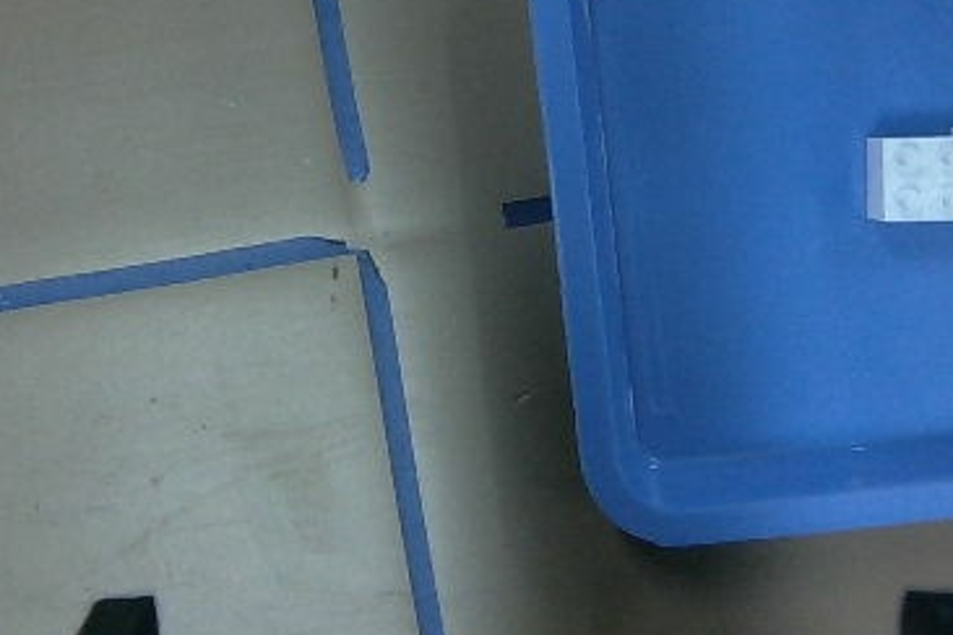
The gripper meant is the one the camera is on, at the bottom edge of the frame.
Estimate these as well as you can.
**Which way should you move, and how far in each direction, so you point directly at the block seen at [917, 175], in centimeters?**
right: 16.6 cm, then up: 2.3 cm

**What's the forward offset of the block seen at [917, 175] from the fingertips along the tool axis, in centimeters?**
~30.3 cm

